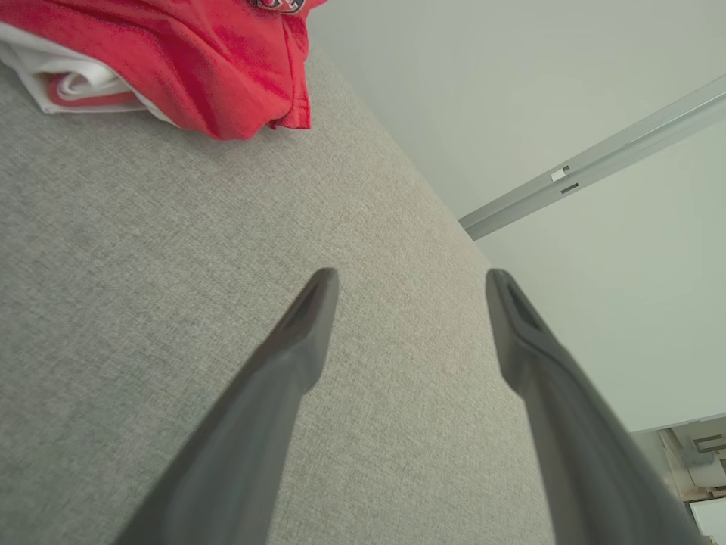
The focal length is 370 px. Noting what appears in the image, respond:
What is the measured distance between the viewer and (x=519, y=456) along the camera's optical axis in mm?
311

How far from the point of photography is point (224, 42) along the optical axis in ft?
0.561

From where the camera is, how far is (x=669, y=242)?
2.368 ft

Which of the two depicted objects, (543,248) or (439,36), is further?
(543,248)

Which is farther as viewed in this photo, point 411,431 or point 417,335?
point 417,335

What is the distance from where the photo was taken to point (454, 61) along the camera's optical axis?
60.0 centimetres

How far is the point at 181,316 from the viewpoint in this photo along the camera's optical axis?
0.530ft

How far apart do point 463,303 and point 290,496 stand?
0.775 ft

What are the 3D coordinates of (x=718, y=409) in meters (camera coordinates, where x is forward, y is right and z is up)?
(1.004, 1.088, -0.423)

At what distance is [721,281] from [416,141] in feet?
2.542

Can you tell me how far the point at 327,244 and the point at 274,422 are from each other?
0.176m

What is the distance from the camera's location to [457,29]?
568 millimetres

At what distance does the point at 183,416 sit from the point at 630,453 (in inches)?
5.88

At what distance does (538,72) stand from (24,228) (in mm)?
687

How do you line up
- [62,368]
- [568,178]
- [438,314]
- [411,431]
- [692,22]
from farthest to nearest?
[568,178]
[692,22]
[438,314]
[411,431]
[62,368]

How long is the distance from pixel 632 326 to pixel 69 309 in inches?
43.42

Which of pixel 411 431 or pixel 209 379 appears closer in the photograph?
pixel 209 379

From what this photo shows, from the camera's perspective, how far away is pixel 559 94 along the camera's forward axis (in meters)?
0.594

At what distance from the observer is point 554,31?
0.538 m

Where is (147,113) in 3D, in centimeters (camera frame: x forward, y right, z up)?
(18.5, -10.6, 7.8)

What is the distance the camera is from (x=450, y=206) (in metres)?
0.781

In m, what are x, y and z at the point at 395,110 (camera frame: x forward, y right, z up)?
(0.674, 0.062, 0.304)

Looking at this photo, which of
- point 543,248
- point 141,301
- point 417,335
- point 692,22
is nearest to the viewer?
point 141,301
